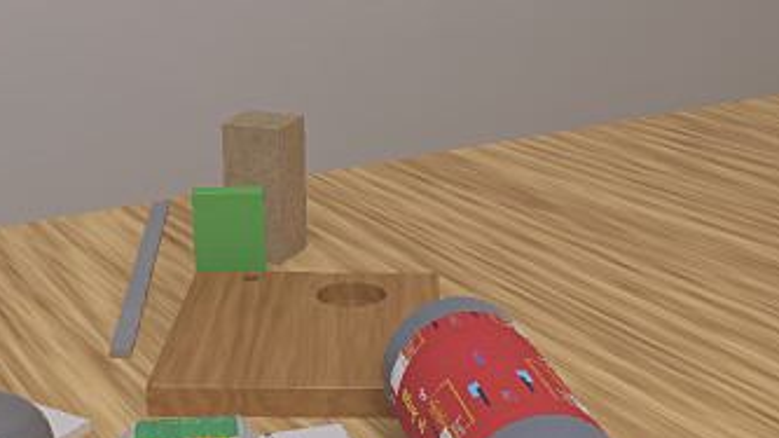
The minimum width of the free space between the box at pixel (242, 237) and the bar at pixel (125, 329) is 2.4 cm.
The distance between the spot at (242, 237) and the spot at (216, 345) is 9.7 cm.
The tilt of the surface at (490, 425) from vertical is 58 deg.
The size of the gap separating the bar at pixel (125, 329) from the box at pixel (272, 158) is 3.7 cm.
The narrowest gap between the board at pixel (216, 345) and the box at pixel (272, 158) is 4.5 cm.
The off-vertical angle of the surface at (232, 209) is 0 deg.
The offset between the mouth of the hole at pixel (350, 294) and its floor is 0.9 cm.
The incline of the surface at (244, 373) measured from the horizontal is 0 deg.
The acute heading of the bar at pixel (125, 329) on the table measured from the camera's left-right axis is 85 deg.
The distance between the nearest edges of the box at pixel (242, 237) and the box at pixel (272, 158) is 2.7 cm.
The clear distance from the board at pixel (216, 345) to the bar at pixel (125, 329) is 1.7 cm.
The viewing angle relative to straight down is 72 deg.
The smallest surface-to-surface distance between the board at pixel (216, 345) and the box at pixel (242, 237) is 0.6 cm.
